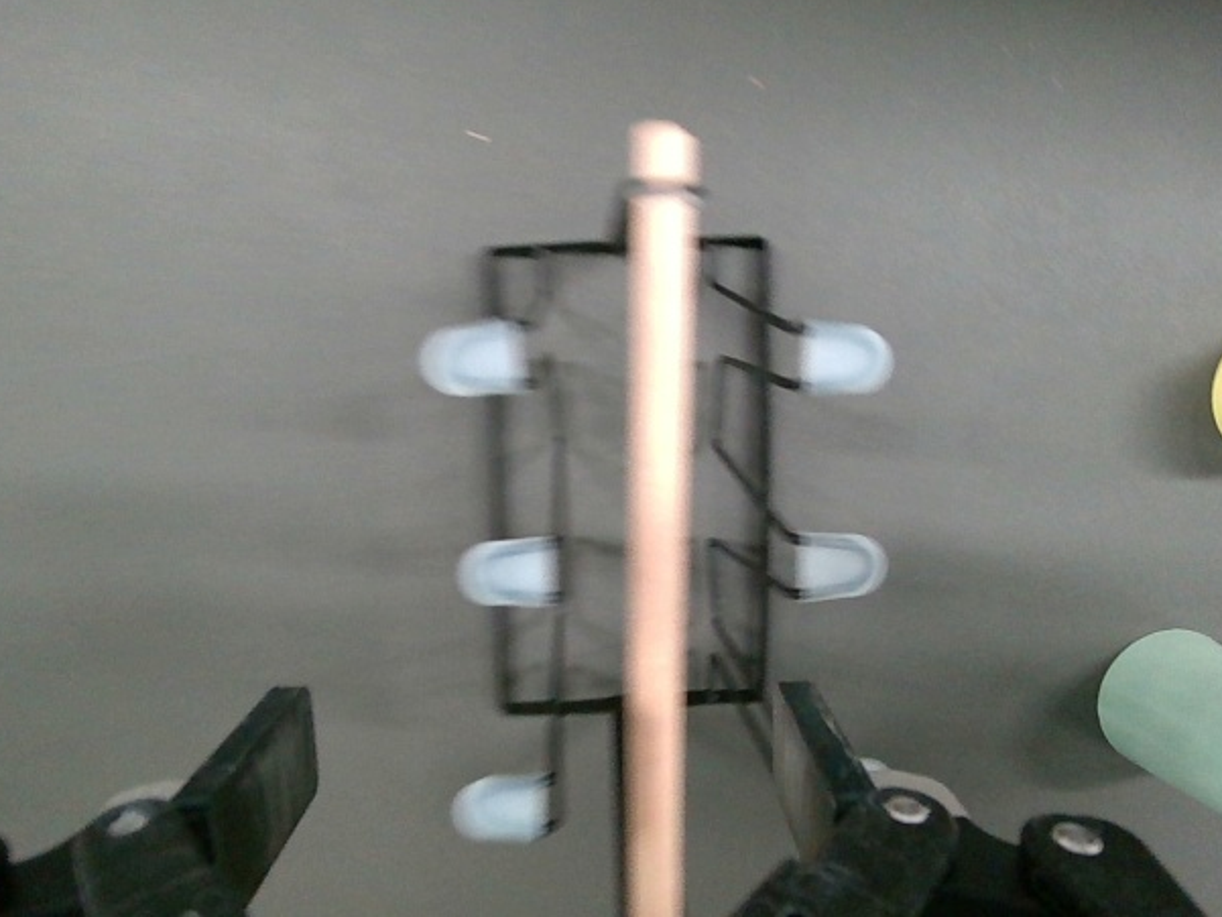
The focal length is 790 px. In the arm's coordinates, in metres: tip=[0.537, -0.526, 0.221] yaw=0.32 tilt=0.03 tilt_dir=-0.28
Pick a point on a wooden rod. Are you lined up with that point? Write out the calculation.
Wooden rod: at (663, 149)
Going straight down, the gripper lands at: (565, 517)
Gap right in the picture ≈ 0.032 m
Gap up in the picture ≈ 0.131 m
Picture right, in the arm's axes = (cos(yaw), sin(yaw)) = (cos(0.32), sin(0.32)) = (0.949, 0.315)
Picture up, in the arm's axes = (-sin(yaw), cos(yaw)) = (-0.315, 0.949)
Move = gap right × picture right + gap up × picture up = 0.032 × (0.949, 0.315) + 0.131 × (-0.315, 0.949) = (-0.011, 0.134) m
New position = tip + move = (0.537, -0.526) + (-0.011, 0.134) = (0.526, -0.392) m
Length of the move = √((-0.011)² + 0.134²) = 0.134 m
Lined up (within 0.02 m)? 0.134 ≥ 0.02, so no
